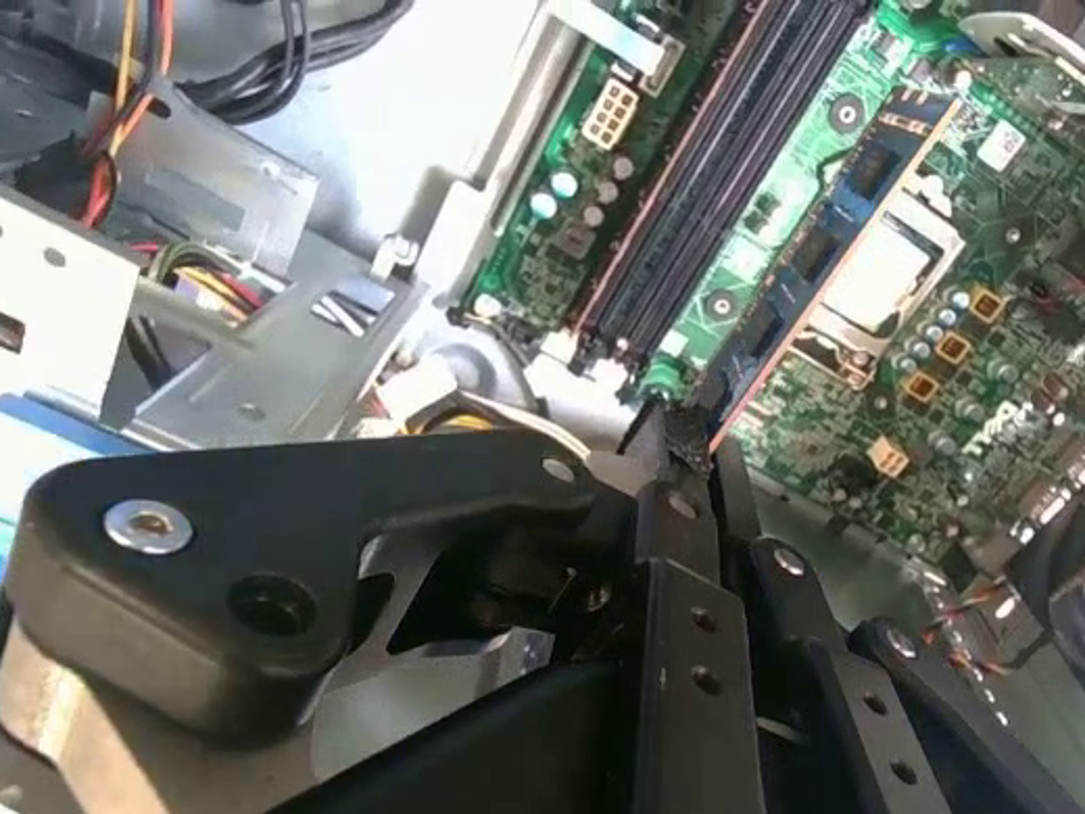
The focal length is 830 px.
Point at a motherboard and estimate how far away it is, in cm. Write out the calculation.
Location: (933, 345)
Edges: (797, 500), (1010, 51)
Size in the image = sqrt((1010 - 797)^2 + (500 - 51)^2) = 497 px
Physical size ≈ 17.5 cm
Distance = focal length * physical size / size in the image = 830 * 17.5 / 497 = 29.2 cm
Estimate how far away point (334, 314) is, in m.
0.250
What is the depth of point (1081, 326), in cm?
31.1
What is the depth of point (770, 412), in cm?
32.4
